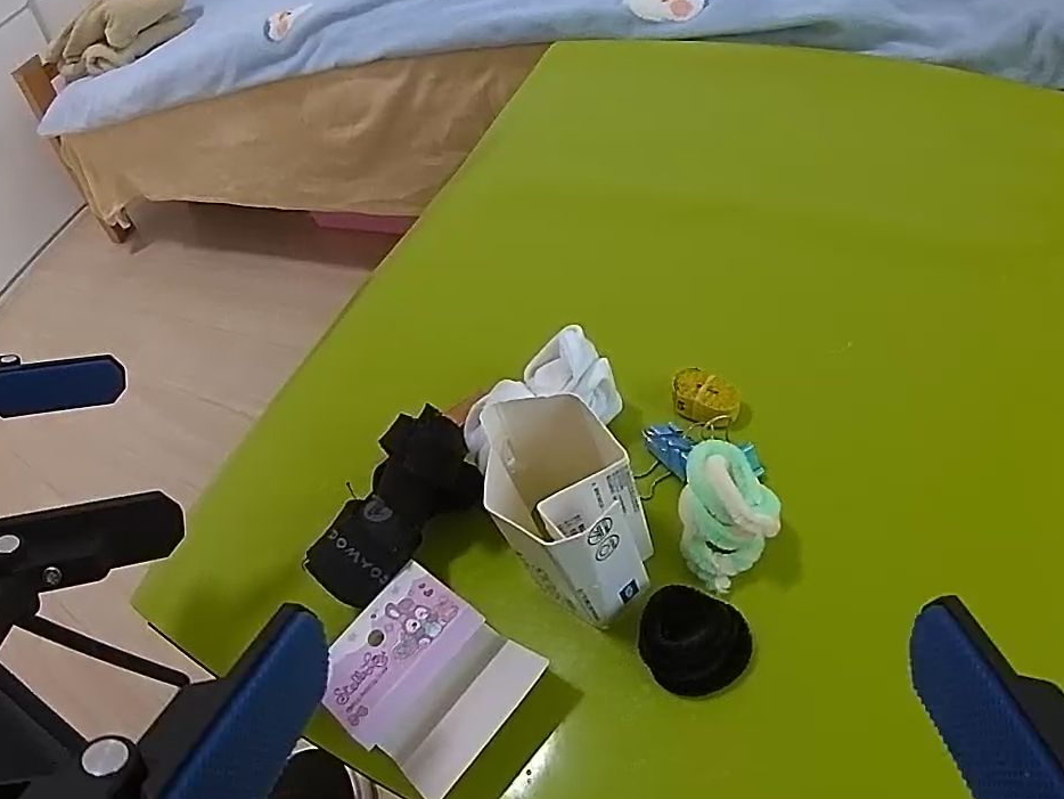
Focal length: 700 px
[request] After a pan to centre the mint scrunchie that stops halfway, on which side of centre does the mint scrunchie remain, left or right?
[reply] right
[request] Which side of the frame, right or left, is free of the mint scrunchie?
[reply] left
